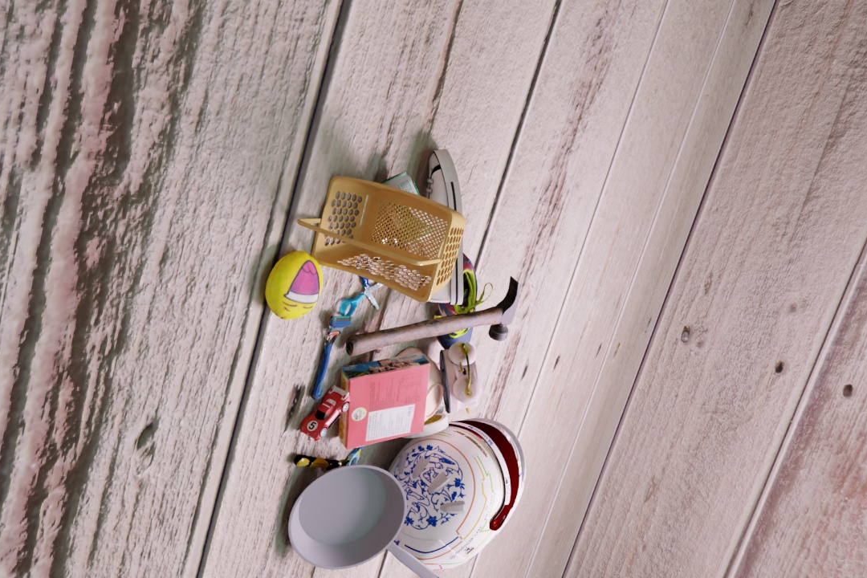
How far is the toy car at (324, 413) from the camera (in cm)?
113.7
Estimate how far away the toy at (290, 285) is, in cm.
96.8
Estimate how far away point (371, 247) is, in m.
0.900
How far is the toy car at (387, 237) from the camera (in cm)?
111.6
